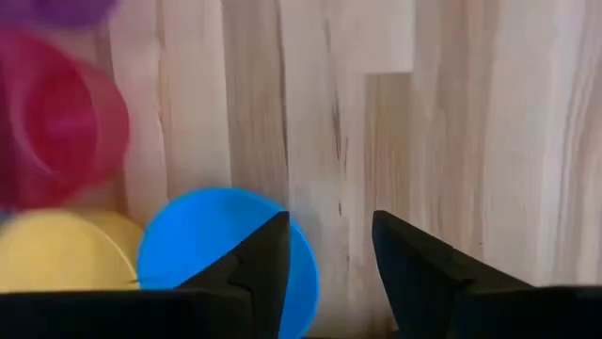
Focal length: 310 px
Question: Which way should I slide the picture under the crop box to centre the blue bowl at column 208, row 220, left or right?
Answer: Right

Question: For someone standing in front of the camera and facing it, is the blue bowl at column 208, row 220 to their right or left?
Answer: Right

